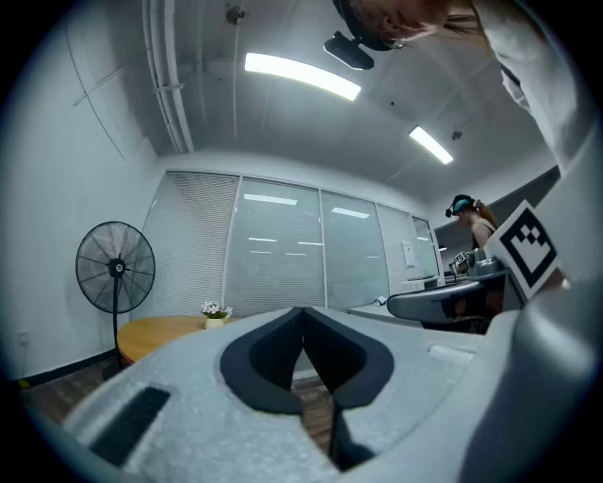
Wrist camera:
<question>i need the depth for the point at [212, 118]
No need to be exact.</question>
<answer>1.75 meters.</answer>
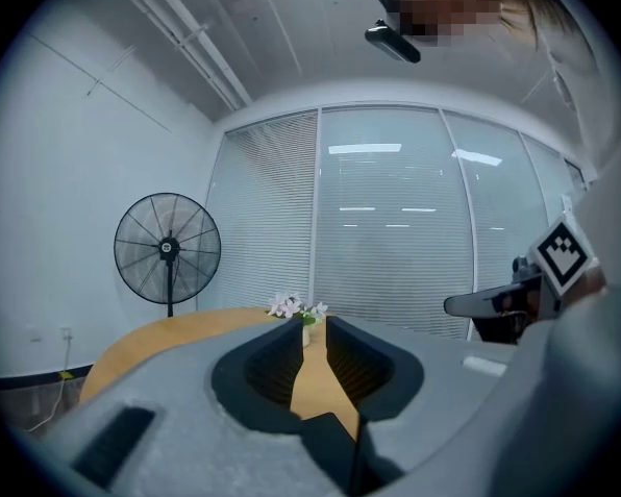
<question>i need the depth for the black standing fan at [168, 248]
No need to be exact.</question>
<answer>0.88 meters.</answer>
